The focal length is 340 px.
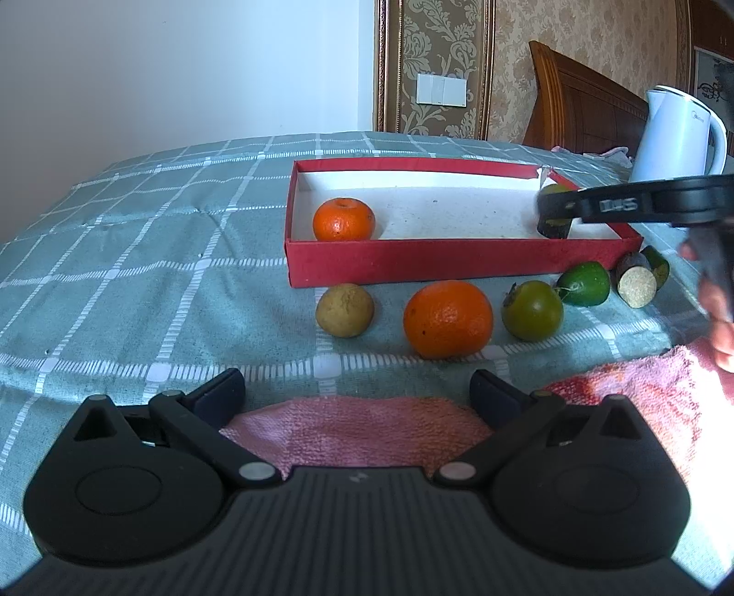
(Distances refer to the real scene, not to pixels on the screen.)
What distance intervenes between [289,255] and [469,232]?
166 millimetres

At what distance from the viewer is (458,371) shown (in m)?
0.162

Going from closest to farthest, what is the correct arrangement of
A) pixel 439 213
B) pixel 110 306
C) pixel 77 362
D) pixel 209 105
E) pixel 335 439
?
pixel 335 439, pixel 77 362, pixel 110 306, pixel 439 213, pixel 209 105

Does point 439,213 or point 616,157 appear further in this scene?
point 616,157

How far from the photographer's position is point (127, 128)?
663mm

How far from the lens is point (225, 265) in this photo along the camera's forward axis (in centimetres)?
23.8

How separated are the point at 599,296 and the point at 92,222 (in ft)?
1.648

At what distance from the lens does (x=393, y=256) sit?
207 mm

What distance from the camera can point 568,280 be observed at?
0.200 metres

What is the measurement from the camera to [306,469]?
0.200 feet

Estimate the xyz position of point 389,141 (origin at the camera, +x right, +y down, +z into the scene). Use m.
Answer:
(0.059, -0.272, 0.584)

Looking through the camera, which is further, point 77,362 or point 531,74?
point 531,74

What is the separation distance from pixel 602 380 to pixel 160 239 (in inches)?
13.47

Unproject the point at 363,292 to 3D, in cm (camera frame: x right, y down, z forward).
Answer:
(0.3, 0.1, 17.8)

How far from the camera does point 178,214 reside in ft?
1.029

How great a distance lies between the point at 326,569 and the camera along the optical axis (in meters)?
0.037

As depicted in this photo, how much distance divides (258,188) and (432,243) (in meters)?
0.249

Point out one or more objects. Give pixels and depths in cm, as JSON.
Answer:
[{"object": "pink towel", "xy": [367, 427], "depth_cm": 11.9}, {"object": "red tray", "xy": [450, 264], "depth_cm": 21.8}, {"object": "small orange", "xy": [344, 220], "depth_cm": 22.9}]
